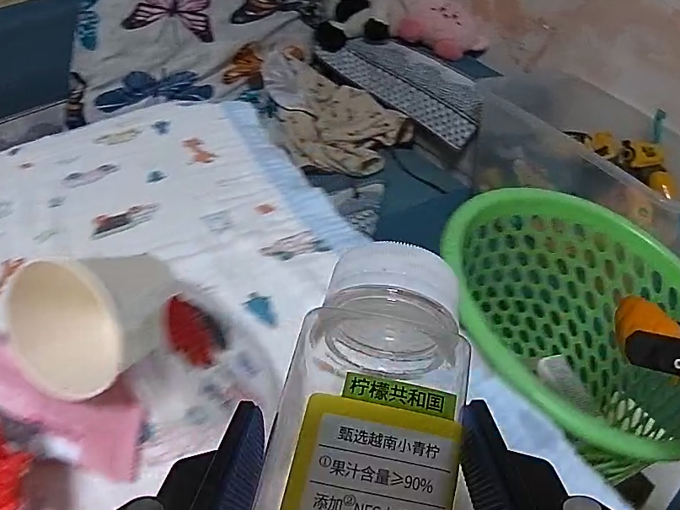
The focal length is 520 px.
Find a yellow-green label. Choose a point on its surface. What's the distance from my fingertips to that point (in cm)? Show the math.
Where the fingertips would meet: at (356, 418), depth ≈ 13.1 cm
Yellow-green label: at (384, 392), depth ≈ 11.4 cm
Ahead = object depth - fingertip depth = 11.4 - 13.1 = -1.7 cm
Right of the fingertips ≈ 0.6 cm
Down from the fingertips ≈ -1.0 cm
Total distance = sqrt(ahead^2 + right^2 + down^2) = sqrt((-1.7)^2 + 0.6^2 + (-1.0)^2) = 2.1 cm
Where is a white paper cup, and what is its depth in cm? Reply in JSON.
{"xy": [80, 319], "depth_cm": 21.2}
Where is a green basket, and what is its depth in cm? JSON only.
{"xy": [543, 266], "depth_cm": 48.3}
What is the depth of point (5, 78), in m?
0.898
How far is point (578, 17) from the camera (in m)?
0.910
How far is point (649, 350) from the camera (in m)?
0.228
